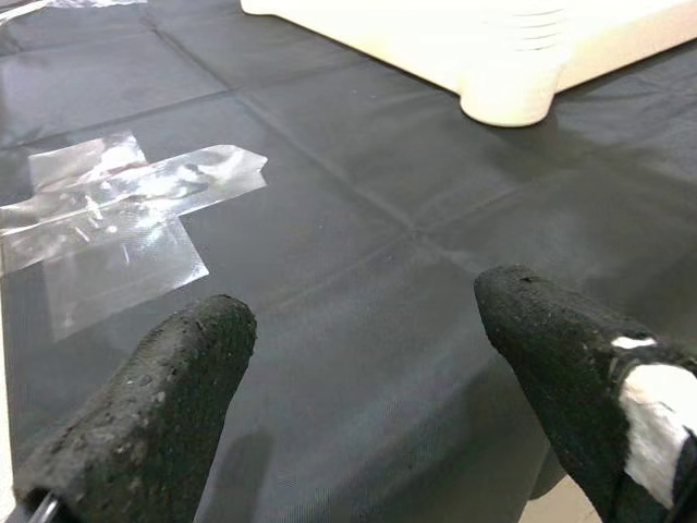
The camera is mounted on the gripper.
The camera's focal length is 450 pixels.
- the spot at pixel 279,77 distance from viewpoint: 0.334 meters.
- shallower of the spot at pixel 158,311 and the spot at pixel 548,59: The spot at pixel 158,311.
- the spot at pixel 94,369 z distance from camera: 0.154 meters.
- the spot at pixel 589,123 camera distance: 0.265 meters.
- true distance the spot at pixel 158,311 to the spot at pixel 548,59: 0.241 meters.
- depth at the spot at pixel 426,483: 0.131 meters.
